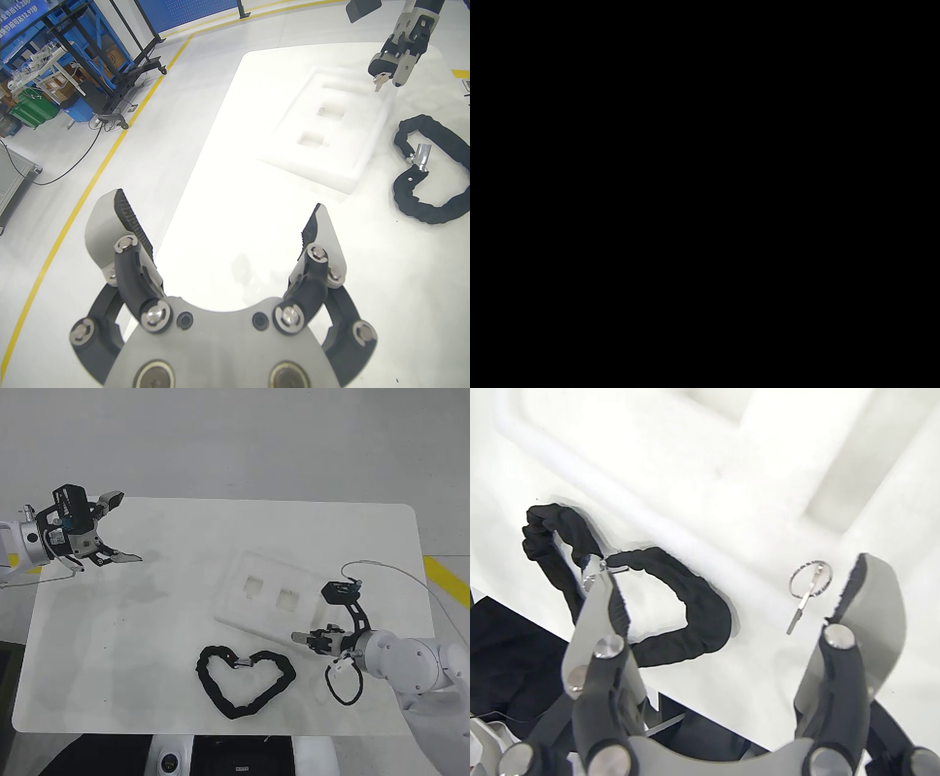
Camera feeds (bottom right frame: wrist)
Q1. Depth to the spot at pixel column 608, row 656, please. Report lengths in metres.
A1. 0.09 metres

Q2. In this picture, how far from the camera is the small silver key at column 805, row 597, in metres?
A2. 0.19 metres

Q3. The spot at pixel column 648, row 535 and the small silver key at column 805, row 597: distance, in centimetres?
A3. 13 centimetres

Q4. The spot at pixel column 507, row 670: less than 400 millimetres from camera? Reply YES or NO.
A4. NO

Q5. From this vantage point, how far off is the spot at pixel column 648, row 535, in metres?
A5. 0.23 metres

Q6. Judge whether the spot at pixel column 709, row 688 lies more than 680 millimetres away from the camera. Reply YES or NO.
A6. NO

